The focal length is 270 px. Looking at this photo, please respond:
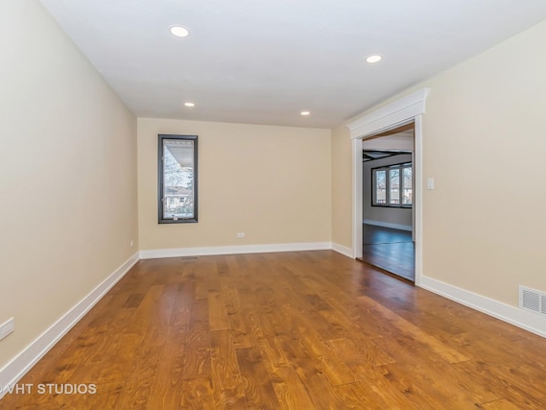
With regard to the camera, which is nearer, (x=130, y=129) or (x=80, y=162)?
(x=80, y=162)

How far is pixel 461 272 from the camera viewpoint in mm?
2861

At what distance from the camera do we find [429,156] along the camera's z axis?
10.5 ft

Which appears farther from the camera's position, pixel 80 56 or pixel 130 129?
pixel 130 129

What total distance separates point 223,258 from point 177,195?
56.8 inches

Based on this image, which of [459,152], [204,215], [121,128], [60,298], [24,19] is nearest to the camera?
[24,19]

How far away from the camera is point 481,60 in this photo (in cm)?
262

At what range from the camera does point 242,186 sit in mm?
5151

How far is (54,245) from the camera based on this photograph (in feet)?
6.50

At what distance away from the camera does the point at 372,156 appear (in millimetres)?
10133

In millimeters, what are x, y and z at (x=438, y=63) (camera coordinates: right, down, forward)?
(1701, -1456, 2802)

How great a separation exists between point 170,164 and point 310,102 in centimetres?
269

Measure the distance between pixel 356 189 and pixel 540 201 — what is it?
8.86 ft

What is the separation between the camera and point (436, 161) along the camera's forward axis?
10.3ft

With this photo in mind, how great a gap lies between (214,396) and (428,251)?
2.87 m

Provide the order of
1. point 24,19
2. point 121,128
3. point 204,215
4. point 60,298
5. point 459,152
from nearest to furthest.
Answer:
point 24,19 → point 60,298 → point 459,152 → point 121,128 → point 204,215

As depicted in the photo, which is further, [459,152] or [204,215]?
[204,215]

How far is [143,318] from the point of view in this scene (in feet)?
7.89

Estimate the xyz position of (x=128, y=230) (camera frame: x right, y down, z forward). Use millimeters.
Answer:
(-2216, 396, 4029)

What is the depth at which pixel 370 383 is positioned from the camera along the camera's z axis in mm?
1579

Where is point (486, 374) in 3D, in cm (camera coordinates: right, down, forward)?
(130, 104, 167)

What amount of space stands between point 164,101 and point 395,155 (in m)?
7.77

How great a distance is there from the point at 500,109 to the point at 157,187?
4.75 metres
